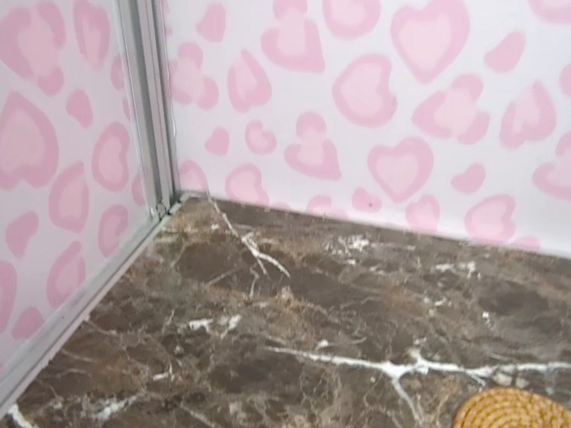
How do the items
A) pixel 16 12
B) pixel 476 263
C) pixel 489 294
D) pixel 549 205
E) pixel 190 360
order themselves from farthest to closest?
pixel 549 205
pixel 476 263
pixel 489 294
pixel 16 12
pixel 190 360

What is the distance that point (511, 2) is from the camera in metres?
0.402

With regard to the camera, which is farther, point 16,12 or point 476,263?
point 476,263

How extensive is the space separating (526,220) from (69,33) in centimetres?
50.5

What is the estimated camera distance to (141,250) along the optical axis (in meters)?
0.435

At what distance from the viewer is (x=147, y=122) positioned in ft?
1.675

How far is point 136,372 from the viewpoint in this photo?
311 mm

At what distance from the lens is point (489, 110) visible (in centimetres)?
44.6

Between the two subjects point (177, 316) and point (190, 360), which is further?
point (177, 316)

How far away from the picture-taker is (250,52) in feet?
1.575

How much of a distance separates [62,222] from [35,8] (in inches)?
6.76

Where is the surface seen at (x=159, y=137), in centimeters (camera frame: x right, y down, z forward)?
(-14.7, -8.2, 51.3)

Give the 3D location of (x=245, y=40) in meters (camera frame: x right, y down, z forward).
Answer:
(-0.042, -0.172, 0.475)

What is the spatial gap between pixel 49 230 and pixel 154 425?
0.216m

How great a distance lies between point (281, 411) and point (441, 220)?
31.7cm

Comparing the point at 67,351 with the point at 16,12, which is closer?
the point at 67,351

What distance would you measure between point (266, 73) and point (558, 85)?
0.298 m

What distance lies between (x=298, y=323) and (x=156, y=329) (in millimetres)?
117

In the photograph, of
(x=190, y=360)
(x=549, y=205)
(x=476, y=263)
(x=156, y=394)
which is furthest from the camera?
(x=549, y=205)

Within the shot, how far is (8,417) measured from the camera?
0.276m

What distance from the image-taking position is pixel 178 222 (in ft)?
1.577

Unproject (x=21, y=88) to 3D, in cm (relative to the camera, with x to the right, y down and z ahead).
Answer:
(-21.2, -9.3, 35.8)

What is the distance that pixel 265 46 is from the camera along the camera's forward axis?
472 millimetres
